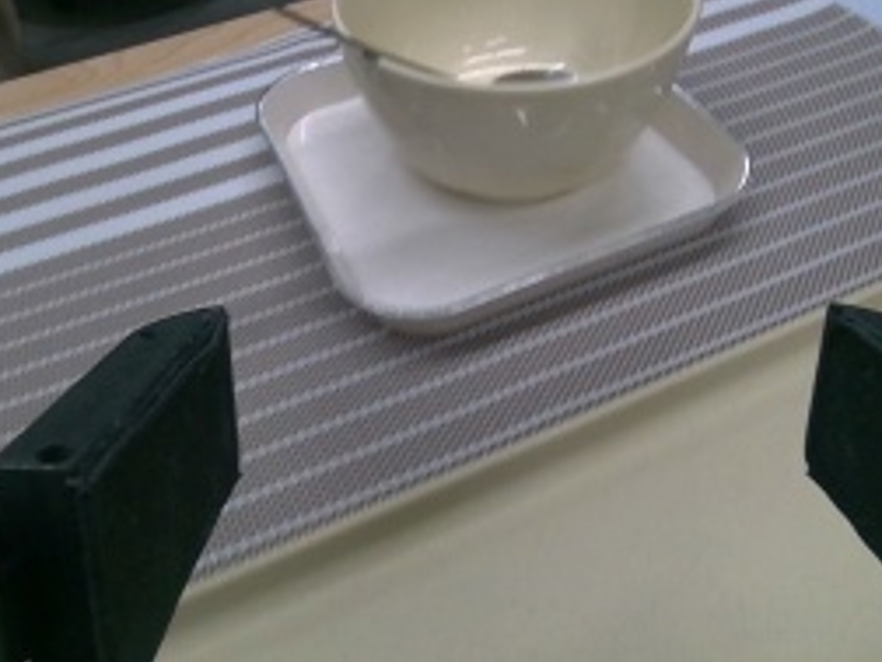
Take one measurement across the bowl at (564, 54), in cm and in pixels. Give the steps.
Real size ≈ 10.1 cm
Opposite edges: (344, 54), (684, 54)
Size in the image = 684 - 344 = 340 px
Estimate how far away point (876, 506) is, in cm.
8.5
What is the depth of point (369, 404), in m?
0.226
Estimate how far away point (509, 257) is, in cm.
25.9
